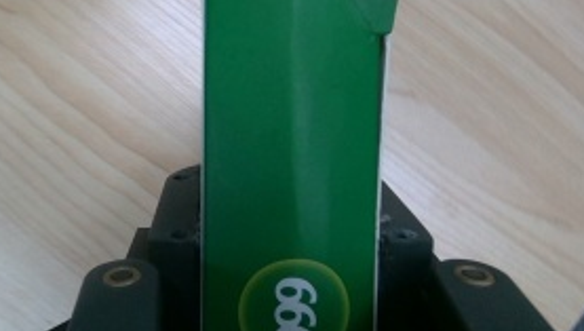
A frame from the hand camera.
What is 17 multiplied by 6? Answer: 102
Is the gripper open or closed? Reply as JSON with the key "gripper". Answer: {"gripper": "open"}
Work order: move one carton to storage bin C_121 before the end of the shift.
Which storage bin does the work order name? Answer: C_121
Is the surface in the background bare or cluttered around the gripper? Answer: The visible surface is mostly bare.
Which has the larger distance to the camera, the point at <348, 161> or the point at <559, 70>? Answer: the point at <559, 70>
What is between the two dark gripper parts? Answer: A green box
Camera distance of the box at <292, 188>? No need to be exact. Don't use digits. Answer: seventy-four millimetres
